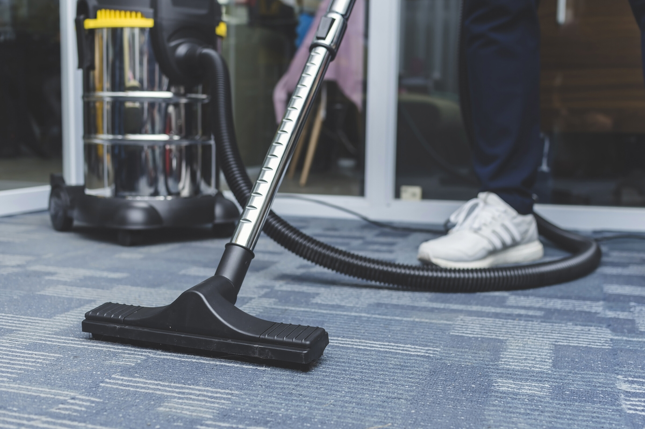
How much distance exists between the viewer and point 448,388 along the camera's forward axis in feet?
2.02

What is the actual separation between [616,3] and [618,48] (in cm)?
12

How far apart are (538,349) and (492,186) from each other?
1.72 feet

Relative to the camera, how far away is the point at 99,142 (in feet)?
4.79

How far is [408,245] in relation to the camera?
57.7 inches

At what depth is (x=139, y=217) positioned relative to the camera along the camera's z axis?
1.38 m

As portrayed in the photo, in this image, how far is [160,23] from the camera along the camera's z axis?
4.51 feet

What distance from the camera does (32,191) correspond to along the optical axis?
1.89 meters

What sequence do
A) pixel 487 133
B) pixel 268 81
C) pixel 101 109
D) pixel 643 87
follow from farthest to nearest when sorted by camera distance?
1. pixel 268 81
2. pixel 643 87
3. pixel 101 109
4. pixel 487 133

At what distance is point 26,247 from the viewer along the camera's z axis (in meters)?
1.32

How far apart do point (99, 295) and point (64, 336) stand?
205 mm

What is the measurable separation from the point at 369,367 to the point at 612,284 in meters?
0.63

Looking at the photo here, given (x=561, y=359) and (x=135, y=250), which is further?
(x=135, y=250)

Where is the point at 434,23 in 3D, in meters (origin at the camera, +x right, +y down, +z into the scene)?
(0.34, -0.59, 1.90)

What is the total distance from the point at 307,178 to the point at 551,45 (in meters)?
0.85

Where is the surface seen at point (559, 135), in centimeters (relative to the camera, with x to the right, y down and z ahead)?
(72, -24, 187)

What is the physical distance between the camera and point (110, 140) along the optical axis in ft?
4.73

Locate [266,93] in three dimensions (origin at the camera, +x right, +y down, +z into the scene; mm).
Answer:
(-189, -410, 2094)

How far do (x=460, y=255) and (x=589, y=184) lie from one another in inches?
35.7

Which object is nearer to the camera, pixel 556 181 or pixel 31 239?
pixel 31 239

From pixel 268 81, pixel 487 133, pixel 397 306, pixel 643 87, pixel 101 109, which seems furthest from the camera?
pixel 268 81

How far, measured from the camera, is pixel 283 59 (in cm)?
206

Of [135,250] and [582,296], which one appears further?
[135,250]
